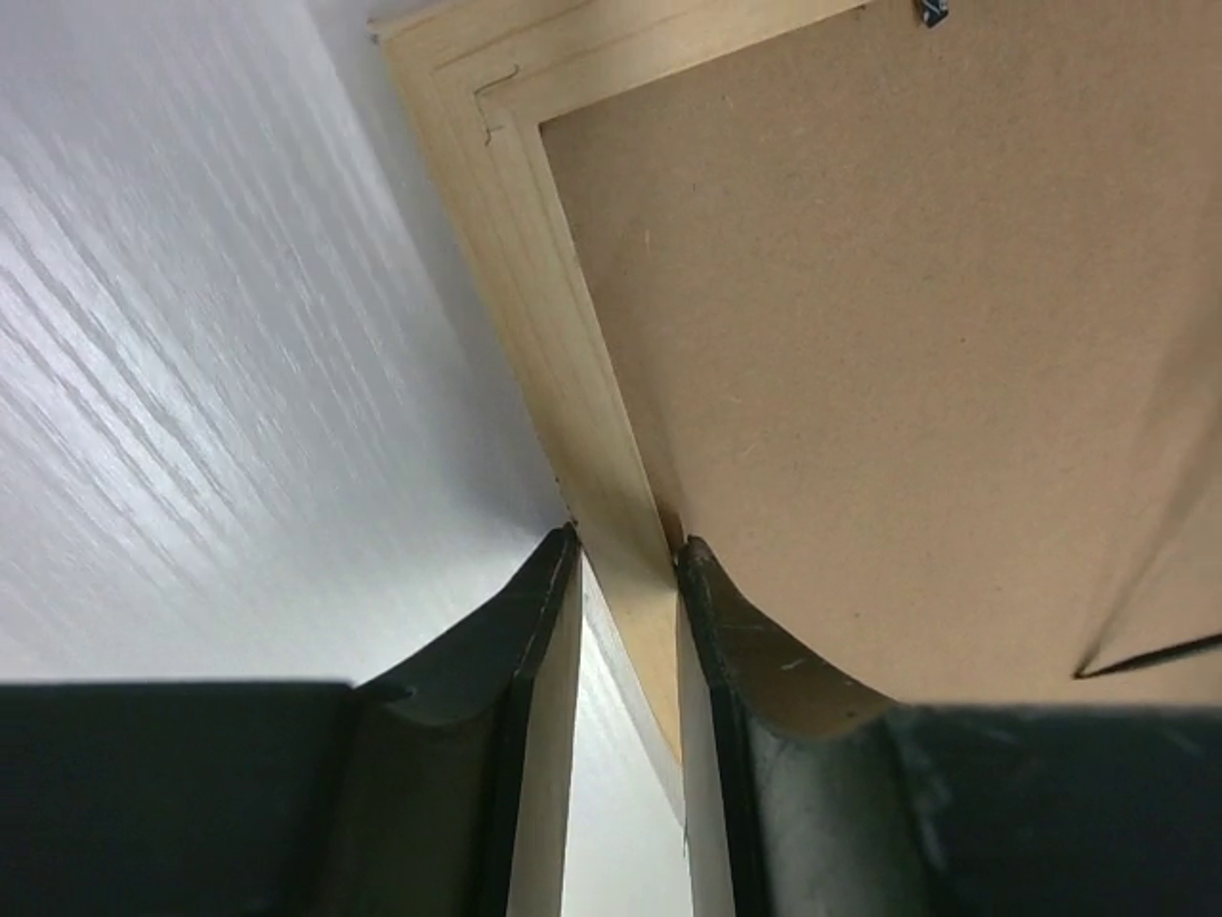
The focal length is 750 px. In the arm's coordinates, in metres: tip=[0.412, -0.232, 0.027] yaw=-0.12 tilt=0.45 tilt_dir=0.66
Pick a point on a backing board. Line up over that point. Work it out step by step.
Backing board: pixel (917, 325)
Where the gripper would land: (624, 553)
Gap right in the picture ≈ 0.057 m
Gap up in the picture ≈ 0.042 m
Picture right, in the arm's axes = (cos(yaw), sin(yaw)) = (cos(-0.12), sin(-0.12)) = (0.993, -0.120)
Picture up, in the arm's axes = (-sin(yaw), cos(yaw)) = (0.120, 0.993)
Move = gap right × picture right + gap up × picture up = 0.057 × (0.993, -0.120) + 0.042 × (0.120, 0.993) = (0.062, 0.035) m
Target = tip + move = (0.412, -0.232) + (0.062, 0.035) = (0.474, -0.197) m
Length of the move = √(0.062² + 0.035²) = 0.071 m
Lined up already (within 0.02 m)? 0.071 ≥ 0.02, so no
